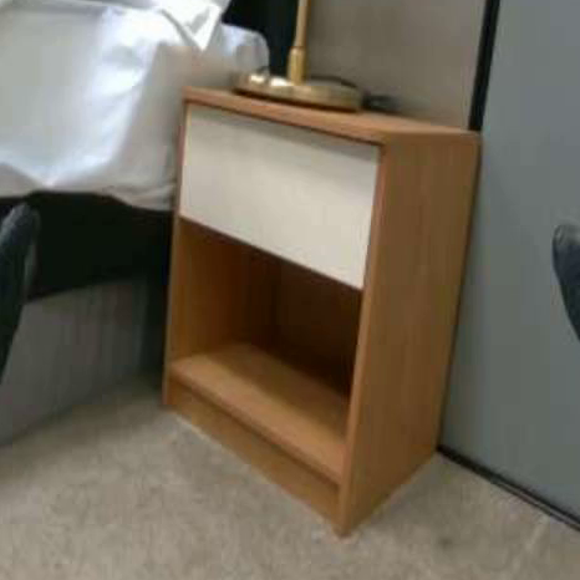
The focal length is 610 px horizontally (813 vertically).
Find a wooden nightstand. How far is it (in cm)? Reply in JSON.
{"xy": [320, 228], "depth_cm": 80.1}
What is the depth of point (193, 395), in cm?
102.3
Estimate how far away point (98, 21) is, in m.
0.870
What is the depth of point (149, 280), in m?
1.080
